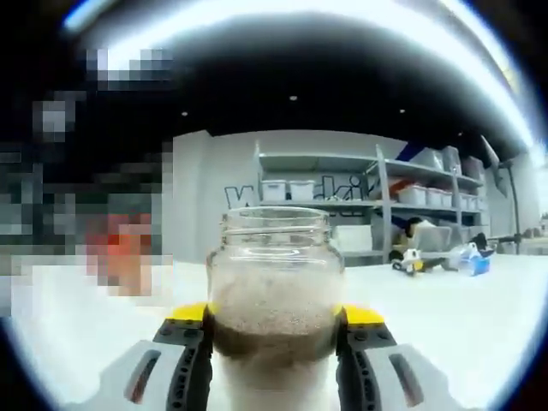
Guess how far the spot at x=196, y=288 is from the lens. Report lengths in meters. 0.45 m
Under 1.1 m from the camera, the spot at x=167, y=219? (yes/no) No
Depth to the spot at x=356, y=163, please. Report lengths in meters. 2.07 m
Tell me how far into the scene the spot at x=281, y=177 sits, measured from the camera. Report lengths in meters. 2.54 m
